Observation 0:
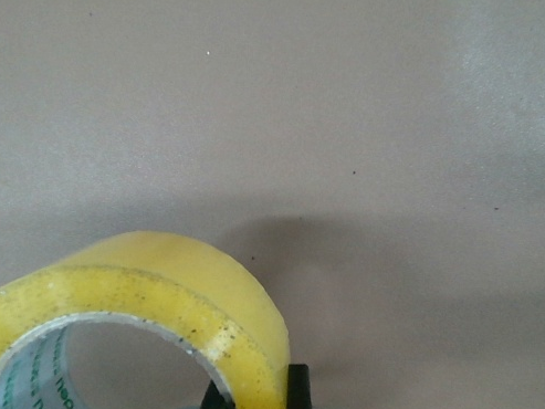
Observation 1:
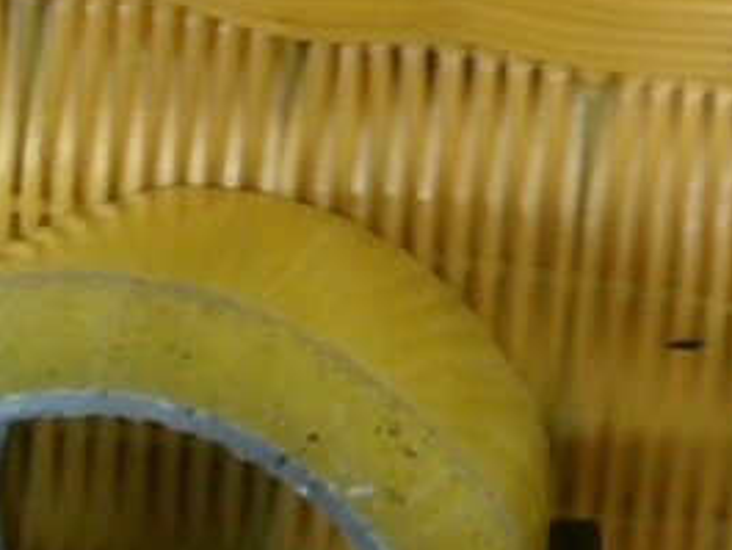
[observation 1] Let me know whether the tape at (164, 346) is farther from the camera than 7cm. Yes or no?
yes
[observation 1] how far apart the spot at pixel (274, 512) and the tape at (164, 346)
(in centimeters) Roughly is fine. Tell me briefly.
Looks like 7cm.
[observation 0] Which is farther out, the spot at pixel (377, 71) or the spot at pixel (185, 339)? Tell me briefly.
The spot at pixel (377, 71) is farther.
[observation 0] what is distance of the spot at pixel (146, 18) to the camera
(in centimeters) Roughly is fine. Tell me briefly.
It's 24cm away.
